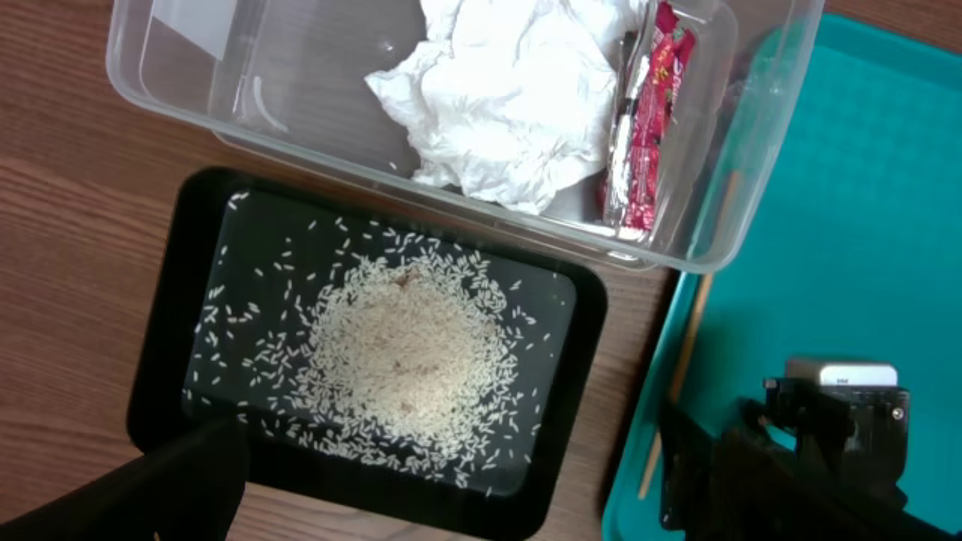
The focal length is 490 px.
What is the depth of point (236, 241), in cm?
33.0
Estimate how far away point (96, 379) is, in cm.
33.5
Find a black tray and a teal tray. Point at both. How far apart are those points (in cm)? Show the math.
Black tray: at (259, 224), depth ≈ 33.0 cm
Teal tray: at (836, 287), depth ≈ 34.5 cm
Gap in the image plane ≈ 40.6 cm
Depth gap = 34.5 − 33.0 = 1.5 cm
Straight-line distance = √(gap in the image plane² + depth gap²) = √(40.6² + 1.5²) = 40.6 cm
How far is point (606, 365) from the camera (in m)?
0.35
